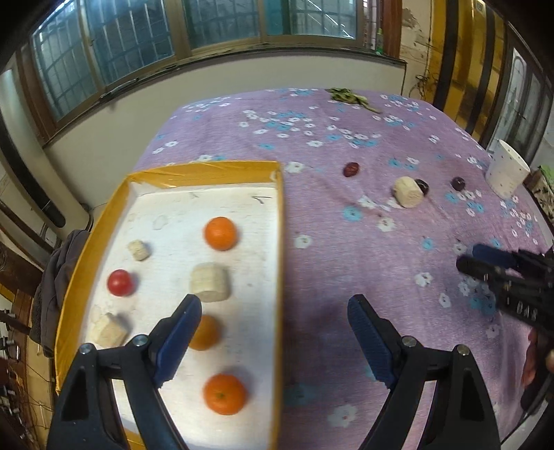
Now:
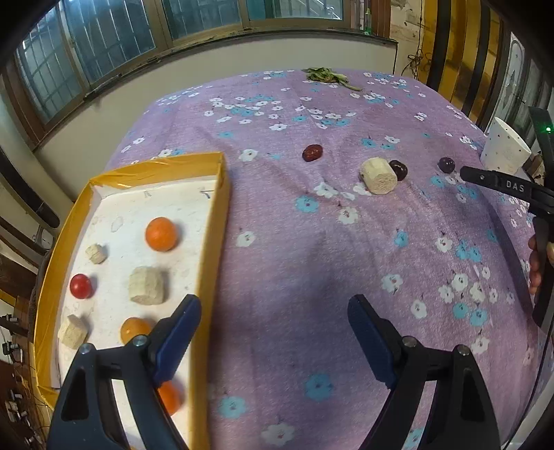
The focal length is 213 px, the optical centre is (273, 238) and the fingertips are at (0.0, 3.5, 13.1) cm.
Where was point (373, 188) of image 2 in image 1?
[404, 202]
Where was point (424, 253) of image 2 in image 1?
[445, 256]
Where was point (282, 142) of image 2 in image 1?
[321, 158]
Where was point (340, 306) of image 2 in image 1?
[387, 298]
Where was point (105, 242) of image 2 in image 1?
[147, 239]
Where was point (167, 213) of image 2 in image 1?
[223, 214]
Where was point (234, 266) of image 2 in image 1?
[295, 265]
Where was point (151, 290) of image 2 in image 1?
[219, 286]
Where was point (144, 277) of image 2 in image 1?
[212, 273]
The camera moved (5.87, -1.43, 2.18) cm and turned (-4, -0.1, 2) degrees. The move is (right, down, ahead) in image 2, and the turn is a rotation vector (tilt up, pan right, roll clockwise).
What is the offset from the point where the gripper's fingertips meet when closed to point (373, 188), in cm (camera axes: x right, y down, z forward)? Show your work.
Match in image 1: (404, 202)
Lens distortion: too large to triangulate
Depth by eye ≈ 20.9 cm
Right of the camera ≈ 10.9 cm
Down from the camera ≈ -5.4 cm
From the fingertips = (right, down, depth) − fingertips = (10.9, -5.4, 20.9) − (0.0, 3.5, 13.1) = (10.9, -8.9, 7.8) cm
Between the fingers? no
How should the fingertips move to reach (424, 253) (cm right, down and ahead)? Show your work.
Match in image 1: (445, 256)
Lens distortion: too large to triangulate
Depth by eye ≈ 17.4 cm
Right of the camera ≈ 15.1 cm
Down from the camera ≈ 1.6 cm
From the fingertips = (right, down, depth) − fingertips = (15.1, 1.6, 17.4) − (0.0, 3.5, 13.1) = (15.1, -1.9, 4.3) cm
Between the fingers? no
